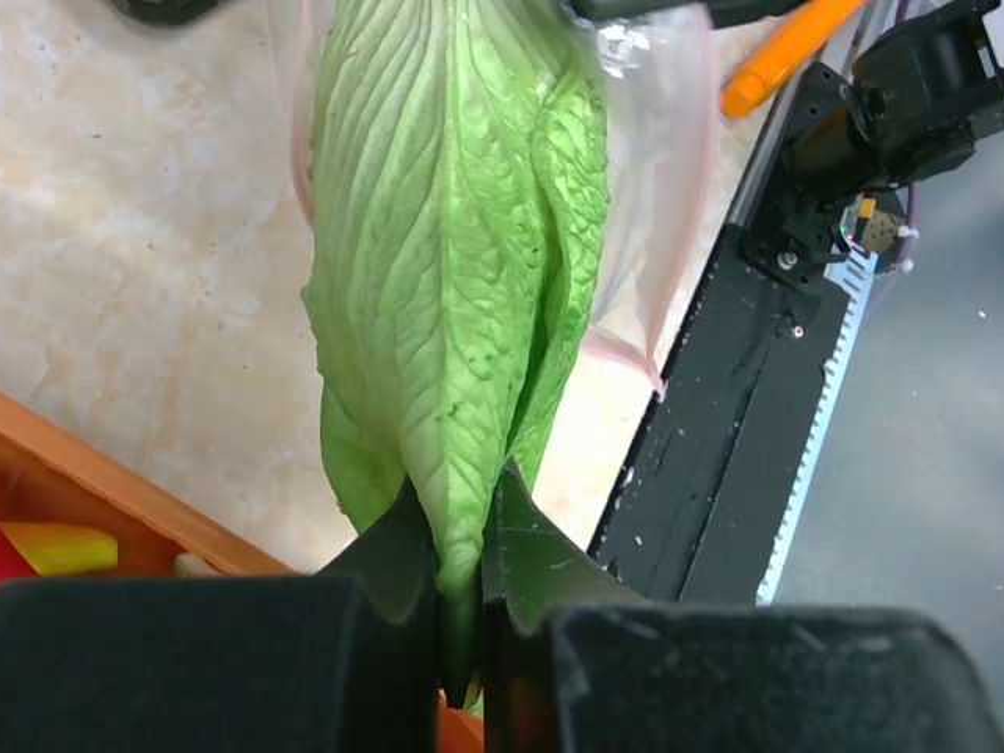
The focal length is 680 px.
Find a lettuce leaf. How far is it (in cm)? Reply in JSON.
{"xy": [458, 109], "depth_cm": 12.8}
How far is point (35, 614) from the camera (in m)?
0.034
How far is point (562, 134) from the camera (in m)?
0.141
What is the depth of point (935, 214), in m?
0.563
